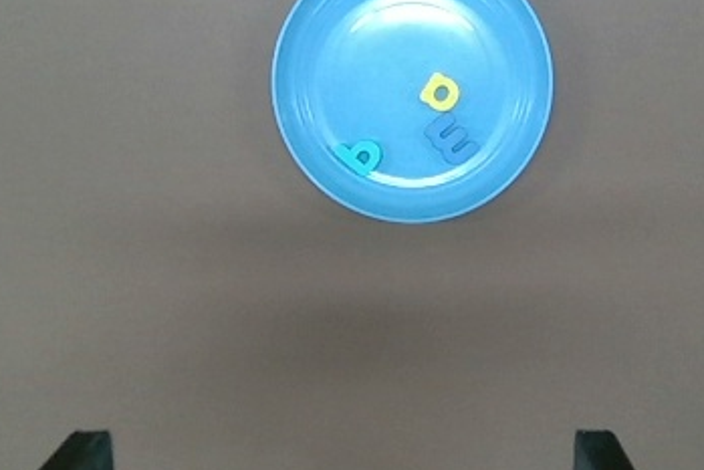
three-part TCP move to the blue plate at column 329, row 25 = Left 4 cm / up 12 cm / forward 41 cm
